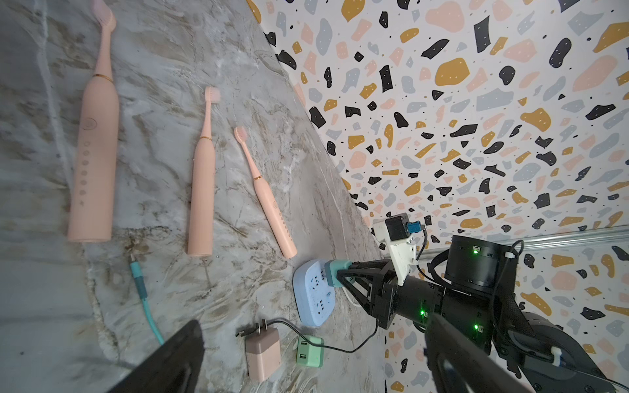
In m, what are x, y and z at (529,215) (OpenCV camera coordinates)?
(0.695, 0.032, 0.699)

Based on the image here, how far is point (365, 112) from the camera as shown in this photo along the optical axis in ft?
1.904

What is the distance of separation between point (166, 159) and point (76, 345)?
16.6cm

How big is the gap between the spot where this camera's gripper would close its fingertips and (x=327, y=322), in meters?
0.405

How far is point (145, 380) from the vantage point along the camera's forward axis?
0.064 metres

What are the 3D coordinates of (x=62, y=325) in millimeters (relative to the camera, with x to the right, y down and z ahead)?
(-180, 81, 159)

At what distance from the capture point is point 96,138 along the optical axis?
0.180m

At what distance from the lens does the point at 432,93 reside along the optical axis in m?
0.522

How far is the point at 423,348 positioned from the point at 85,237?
0.897m

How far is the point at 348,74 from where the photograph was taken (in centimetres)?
52.8

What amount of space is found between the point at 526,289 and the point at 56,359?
1053mm

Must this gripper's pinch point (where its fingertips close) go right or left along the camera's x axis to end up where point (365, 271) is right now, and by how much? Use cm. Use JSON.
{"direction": "right", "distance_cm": 8.5}

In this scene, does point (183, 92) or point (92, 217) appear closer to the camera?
point (92, 217)

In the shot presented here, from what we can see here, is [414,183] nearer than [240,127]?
No

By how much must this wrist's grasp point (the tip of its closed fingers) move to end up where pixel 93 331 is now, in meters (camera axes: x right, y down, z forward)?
(-0.169, 0.042, 0.076)

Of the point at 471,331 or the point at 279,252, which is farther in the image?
the point at 279,252

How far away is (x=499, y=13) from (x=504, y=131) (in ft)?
0.823

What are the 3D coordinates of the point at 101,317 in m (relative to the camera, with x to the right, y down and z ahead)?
(-0.168, 0.085, 0.177)

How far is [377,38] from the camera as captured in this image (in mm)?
469

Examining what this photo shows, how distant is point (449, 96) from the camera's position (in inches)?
20.47

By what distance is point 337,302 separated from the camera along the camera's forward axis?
0.509 metres

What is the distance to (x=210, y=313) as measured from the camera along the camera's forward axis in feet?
0.831

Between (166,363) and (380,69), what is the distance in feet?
1.933

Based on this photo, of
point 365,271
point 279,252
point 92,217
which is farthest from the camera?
point 279,252

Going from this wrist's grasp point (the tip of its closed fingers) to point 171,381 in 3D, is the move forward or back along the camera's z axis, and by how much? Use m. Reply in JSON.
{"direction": "back", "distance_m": 0.022}

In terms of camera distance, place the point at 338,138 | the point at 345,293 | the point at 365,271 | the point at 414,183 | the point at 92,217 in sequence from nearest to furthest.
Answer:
the point at 92,217
the point at 365,271
the point at 345,293
the point at 338,138
the point at 414,183

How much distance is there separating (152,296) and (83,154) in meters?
0.127
